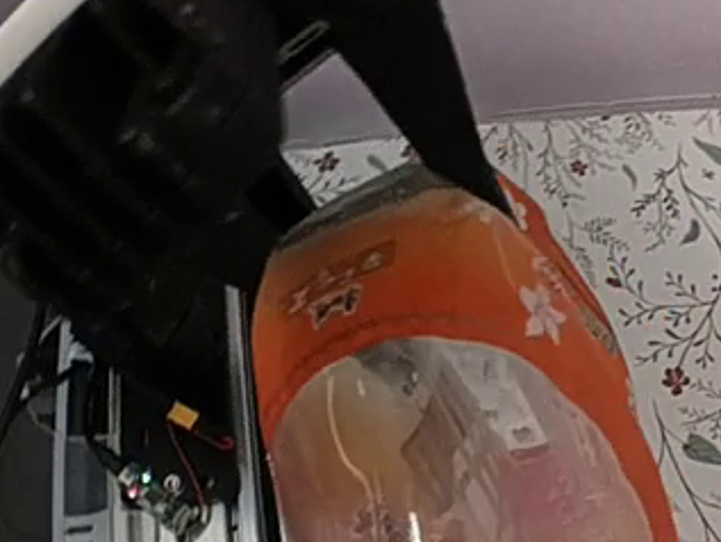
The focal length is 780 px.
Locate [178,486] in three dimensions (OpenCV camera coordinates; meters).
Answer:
(-0.105, 0.121, 0.424)

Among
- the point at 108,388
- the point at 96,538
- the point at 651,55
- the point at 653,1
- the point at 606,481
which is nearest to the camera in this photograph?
the point at 606,481

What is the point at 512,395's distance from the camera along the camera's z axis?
0.114 meters

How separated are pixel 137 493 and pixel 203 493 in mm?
38

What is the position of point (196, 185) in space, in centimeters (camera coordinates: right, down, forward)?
(-1.6, -0.8, 7.2)

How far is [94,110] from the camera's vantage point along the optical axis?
7.0 centimetres

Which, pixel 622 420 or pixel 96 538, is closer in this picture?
pixel 622 420

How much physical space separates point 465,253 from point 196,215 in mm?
61

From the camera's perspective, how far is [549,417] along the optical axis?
0.374ft

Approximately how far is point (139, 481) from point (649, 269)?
0.353 meters

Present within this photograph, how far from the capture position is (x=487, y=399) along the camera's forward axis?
114 millimetres

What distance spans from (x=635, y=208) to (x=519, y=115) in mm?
143

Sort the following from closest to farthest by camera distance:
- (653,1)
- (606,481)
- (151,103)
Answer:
(151,103) < (606,481) < (653,1)

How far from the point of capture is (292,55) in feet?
0.487

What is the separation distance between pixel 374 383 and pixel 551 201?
44.4 cm

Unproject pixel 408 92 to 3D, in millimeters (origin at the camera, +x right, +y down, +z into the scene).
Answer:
(9, -34, 144)

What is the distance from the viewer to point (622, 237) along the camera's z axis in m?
0.517

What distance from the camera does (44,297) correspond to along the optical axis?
0.255 feet

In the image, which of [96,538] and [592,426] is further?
[96,538]

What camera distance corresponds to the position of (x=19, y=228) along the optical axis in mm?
73

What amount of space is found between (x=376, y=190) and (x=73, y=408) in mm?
382

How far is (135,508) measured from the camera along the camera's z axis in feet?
1.401

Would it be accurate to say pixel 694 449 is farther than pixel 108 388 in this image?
No
